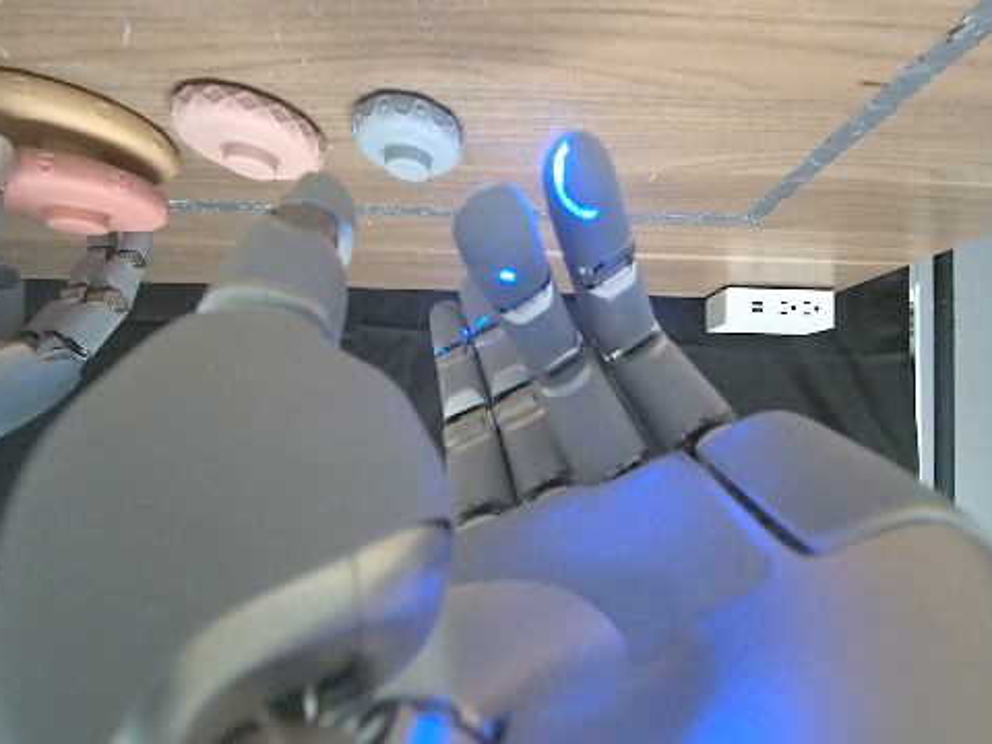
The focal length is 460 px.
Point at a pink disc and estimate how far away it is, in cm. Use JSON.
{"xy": [75, 193], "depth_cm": 25.2}
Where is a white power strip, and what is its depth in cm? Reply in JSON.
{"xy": [745, 308], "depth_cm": 58.3}
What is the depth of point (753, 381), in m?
0.644
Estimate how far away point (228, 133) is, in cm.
24.8
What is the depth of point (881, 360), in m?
0.601
